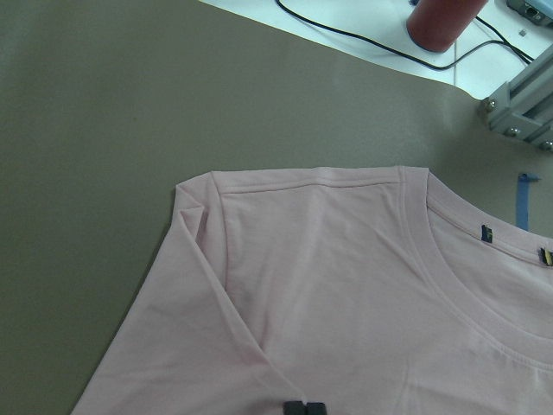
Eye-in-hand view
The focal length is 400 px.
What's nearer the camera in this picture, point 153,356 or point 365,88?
Between point 153,356 and point 365,88, the one closer to the camera is point 153,356.

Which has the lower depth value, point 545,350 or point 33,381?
Of point 545,350 and point 33,381, the one in front from the camera's view is point 33,381.

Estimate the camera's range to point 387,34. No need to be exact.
From where the picture was taken, point 387,34 is about 48cm away.

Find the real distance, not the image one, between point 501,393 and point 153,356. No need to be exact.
Point 501,393 and point 153,356 are 20cm apart.

